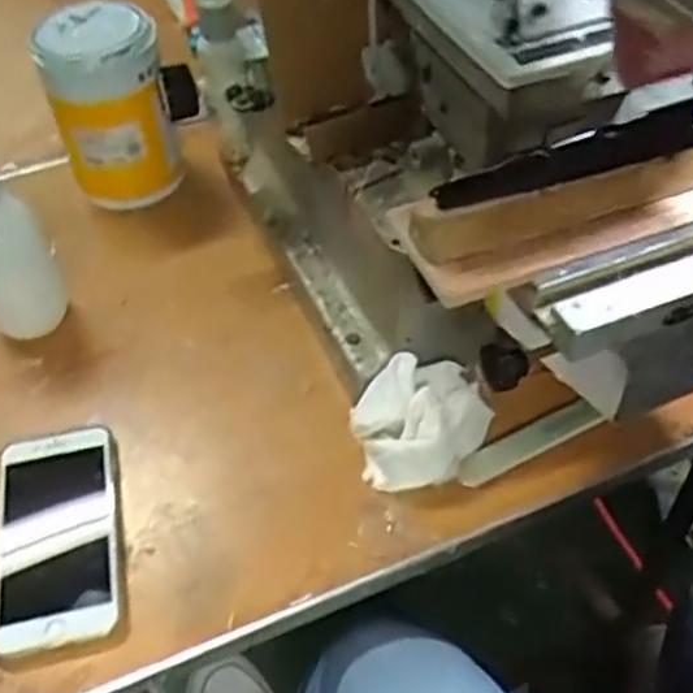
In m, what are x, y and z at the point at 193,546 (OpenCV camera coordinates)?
(-0.101, 0.131, 0.533)

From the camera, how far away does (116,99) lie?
2.224 feet

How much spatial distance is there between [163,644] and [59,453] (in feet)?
0.525

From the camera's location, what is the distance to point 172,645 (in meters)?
0.498

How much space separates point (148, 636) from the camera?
49.9 centimetres

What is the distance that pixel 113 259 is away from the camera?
72.3cm

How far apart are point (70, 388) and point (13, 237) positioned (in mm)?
121

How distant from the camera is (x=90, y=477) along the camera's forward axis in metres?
0.560

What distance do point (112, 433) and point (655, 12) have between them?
0.438 metres

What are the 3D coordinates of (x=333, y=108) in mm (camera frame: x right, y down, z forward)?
(-10, -177, 610)

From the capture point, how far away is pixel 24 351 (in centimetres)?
65.0

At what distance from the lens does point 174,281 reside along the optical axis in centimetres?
69.4

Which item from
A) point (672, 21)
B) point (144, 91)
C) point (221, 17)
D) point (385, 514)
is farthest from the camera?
point (144, 91)

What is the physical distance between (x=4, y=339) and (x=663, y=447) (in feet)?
1.668

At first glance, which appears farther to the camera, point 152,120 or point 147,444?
point 152,120

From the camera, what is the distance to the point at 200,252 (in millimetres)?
712

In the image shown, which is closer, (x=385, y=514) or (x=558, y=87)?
(x=558, y=87)

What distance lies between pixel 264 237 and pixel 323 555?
300 mm

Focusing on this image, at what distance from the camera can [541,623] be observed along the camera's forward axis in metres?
1.171

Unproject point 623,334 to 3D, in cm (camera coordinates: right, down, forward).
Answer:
(12.3, -0.5, 36.5)

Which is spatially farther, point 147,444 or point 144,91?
point 144,91

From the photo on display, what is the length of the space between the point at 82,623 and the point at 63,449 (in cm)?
13.4

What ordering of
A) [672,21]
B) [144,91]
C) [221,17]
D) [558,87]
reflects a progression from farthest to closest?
[144,91] > [221,17] > [558,87] > [672,21]
